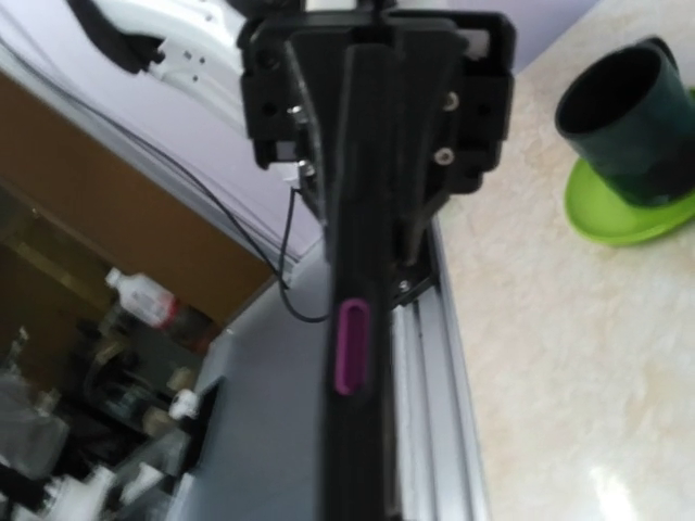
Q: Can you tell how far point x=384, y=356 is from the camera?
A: 95 millimetres
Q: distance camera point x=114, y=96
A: 766 millimetres
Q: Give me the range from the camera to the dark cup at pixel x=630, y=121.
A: 309 millimetres
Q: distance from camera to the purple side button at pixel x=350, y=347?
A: 95 millimetres
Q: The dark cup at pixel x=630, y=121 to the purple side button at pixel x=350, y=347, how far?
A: 293 millimetres
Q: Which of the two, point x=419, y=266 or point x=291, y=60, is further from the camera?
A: Point x=419, y=266
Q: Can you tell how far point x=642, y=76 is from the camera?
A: 354 millimetres
